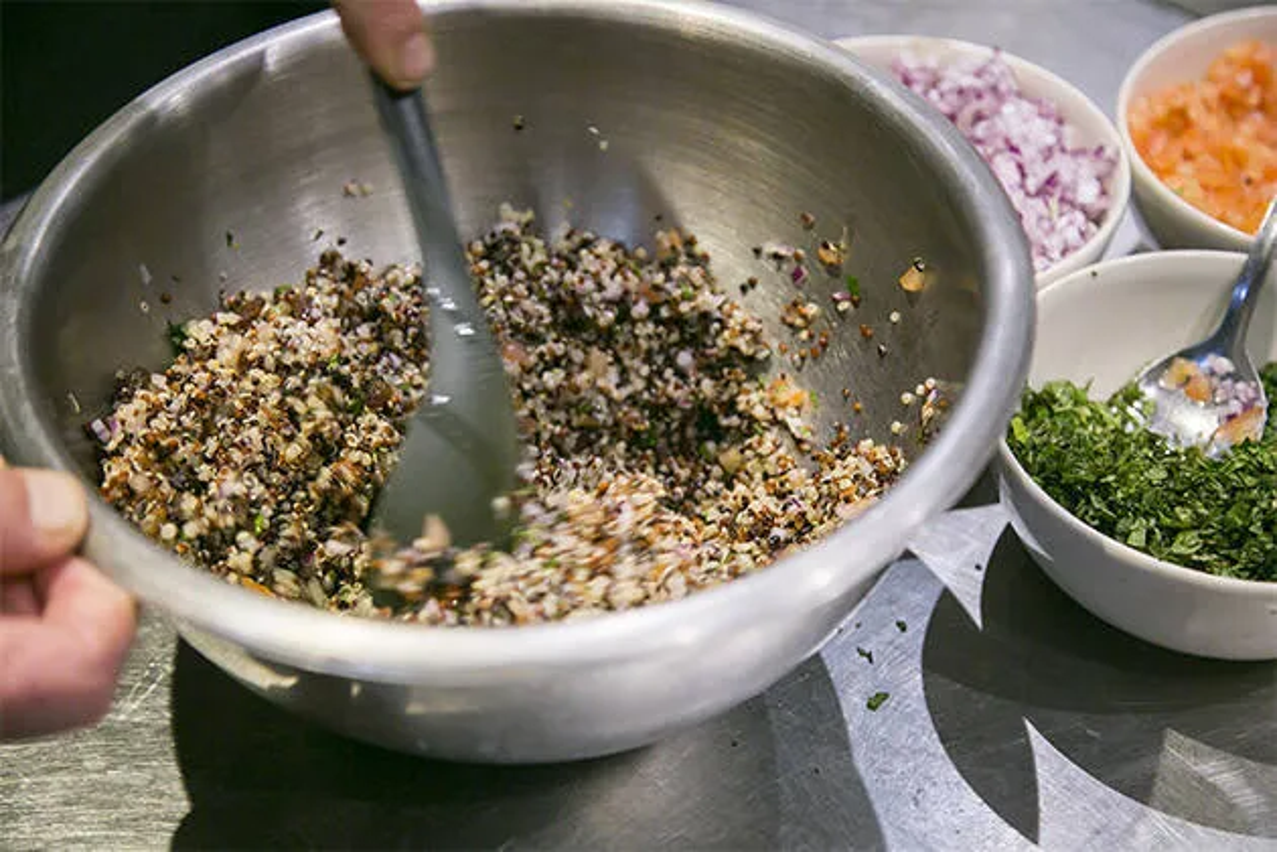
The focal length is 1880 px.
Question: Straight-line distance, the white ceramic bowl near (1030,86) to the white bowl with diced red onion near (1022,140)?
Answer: Approx. 3.9cm.

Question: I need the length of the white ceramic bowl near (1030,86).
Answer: Approx. 13.0cm.

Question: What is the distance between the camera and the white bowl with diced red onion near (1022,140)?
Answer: Approx. 75.2cm.

